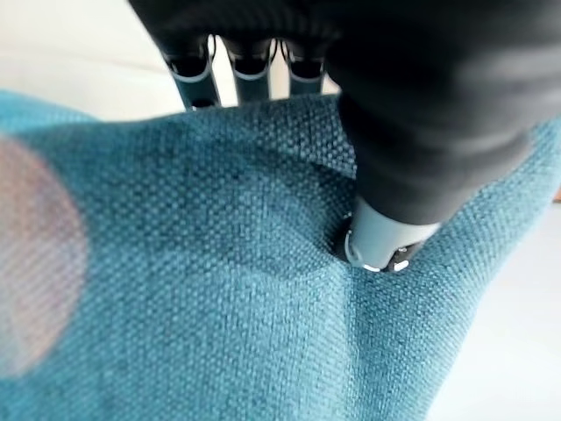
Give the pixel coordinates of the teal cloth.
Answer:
(220, 290)

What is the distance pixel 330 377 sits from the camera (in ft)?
0.404

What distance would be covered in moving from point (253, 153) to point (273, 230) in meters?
0.028

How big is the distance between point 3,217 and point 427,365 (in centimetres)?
17.5

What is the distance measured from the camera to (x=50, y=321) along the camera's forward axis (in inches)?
3.75

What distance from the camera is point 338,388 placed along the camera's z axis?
0.126 meters

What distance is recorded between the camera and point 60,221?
0.302 feet

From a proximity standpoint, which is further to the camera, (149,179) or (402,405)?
(402,405)

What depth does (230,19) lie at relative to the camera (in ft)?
0.212

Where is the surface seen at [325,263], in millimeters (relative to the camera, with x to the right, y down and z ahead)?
(16, 15, 110)

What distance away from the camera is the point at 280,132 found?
0.311 ft

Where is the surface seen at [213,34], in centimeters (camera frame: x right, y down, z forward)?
(-2.0, -5.2, 7.4)

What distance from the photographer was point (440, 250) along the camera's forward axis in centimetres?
11.3

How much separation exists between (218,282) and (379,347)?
0.080 meters

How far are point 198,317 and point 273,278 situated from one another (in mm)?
31

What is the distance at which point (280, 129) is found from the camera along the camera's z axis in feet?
0.311

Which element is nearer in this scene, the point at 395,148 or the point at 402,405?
the point at 395,148
